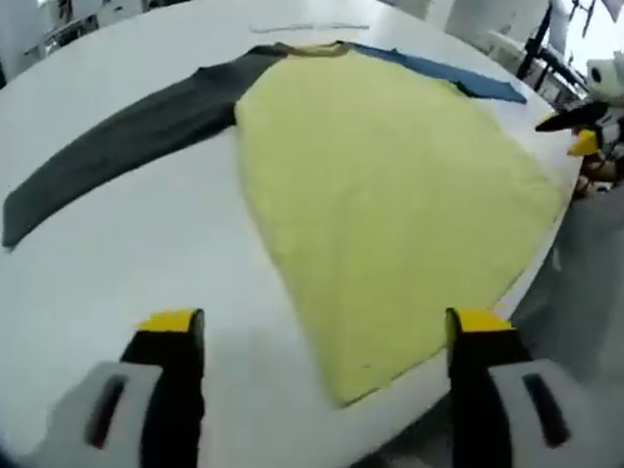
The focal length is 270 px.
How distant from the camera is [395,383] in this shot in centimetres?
13.8

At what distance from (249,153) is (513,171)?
0.301m

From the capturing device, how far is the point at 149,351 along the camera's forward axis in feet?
0.248

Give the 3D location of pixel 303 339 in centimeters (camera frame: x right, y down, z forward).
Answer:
(-0.5, 6.3, 14.8)

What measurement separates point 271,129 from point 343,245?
0.415 ft

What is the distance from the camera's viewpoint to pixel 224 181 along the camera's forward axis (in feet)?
0.655

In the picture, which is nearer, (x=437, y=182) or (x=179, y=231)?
(x=179, y=231)

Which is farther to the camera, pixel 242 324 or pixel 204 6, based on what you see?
pixel 204 6

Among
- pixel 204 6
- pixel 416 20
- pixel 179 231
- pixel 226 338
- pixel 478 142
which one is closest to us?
pixel 226 338

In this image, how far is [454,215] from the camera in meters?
0.204

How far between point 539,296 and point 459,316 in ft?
0.524

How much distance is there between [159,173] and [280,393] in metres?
0.191

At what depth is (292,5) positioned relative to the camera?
0.552 meters

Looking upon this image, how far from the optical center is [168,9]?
20.86 inches

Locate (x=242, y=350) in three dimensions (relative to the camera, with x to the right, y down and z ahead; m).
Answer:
(-0.041, 0.069, 0.141)

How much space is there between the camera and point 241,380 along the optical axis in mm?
132

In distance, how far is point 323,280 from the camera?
0.166 metres

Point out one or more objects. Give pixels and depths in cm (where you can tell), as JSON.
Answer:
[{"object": "shirt", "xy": [386, 182], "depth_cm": 21.2}, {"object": "table", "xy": [98, 271]}]
